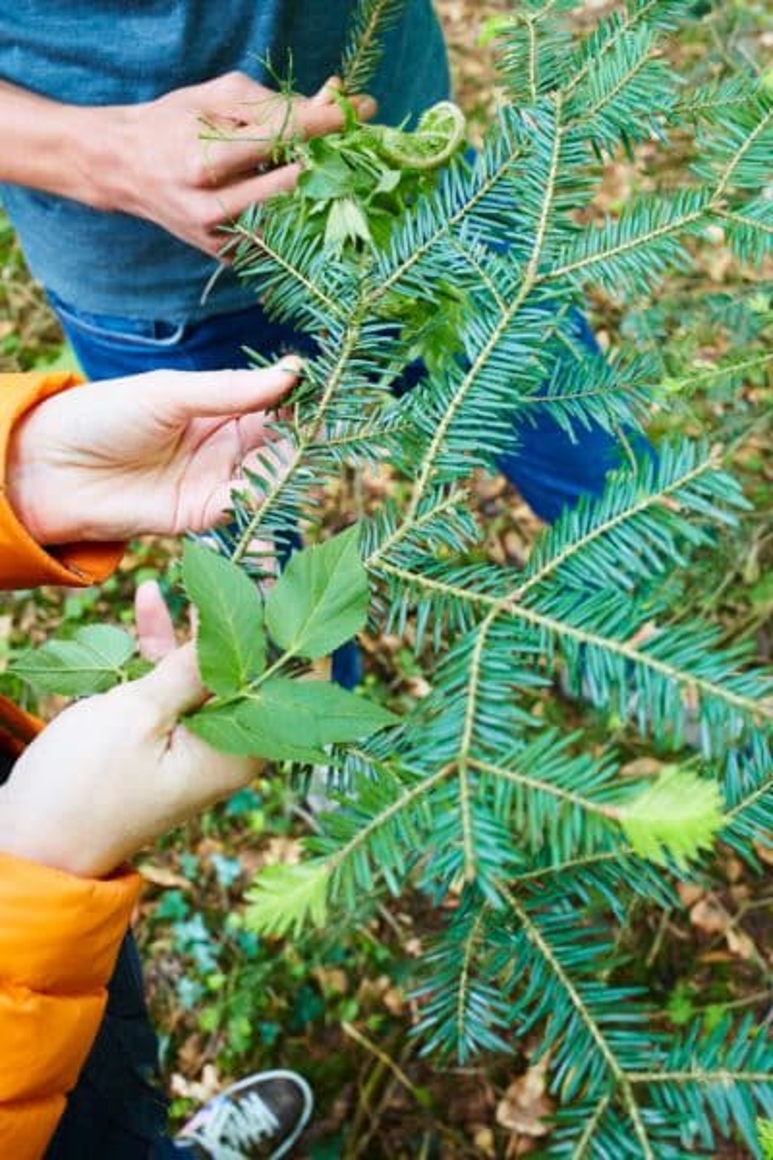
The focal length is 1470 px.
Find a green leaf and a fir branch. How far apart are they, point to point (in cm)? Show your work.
Green leaf: pixel (288, 720), depth ~ 81.9 cm
Fir branch: pixel (503, 319), depth ~ 88.5 cm
Offset in the image plane ~ 26.7 cm
Depth offset = 88.5 - 81.9 = 6.6 cm
Total distance = sqrt(offset in the image plane**2 + depth offset**2) = sqrt(26.7**2 + 6.6**2) = 27.5 cm
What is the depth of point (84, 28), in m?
1.184
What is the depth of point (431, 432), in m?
0.882
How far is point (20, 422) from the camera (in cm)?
108.8
